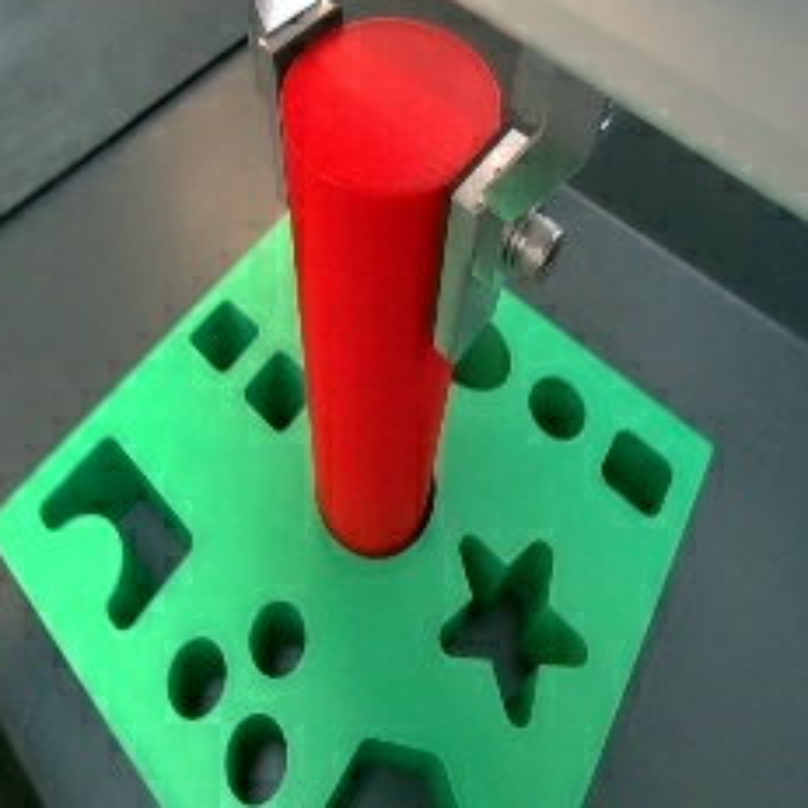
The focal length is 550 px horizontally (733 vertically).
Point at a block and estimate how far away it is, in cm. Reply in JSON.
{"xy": [515, 599], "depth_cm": 25.9}
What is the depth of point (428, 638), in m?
0.208
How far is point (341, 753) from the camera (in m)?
0.191
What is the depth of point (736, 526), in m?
0.281
